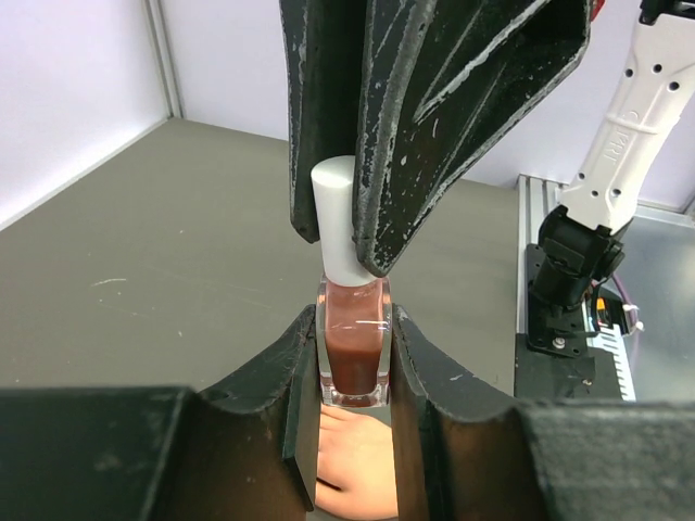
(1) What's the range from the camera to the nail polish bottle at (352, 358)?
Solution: 11.2 centimetres
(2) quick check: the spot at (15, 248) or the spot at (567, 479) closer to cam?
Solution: the spot at (567, 479)
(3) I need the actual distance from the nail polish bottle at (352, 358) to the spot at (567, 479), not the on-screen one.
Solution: 8.4 centimetres
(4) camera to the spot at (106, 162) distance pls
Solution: 73.9 centimetres
